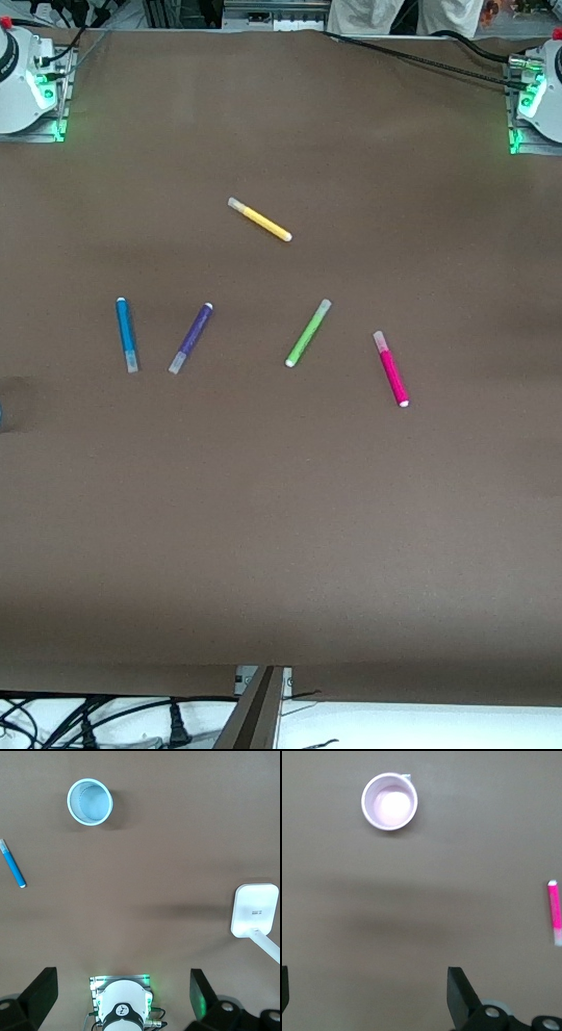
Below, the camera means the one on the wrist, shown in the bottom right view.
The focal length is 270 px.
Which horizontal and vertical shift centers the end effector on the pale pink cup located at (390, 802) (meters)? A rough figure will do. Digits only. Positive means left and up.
-0.02, 0.16
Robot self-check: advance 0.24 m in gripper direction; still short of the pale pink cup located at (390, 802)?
Yes
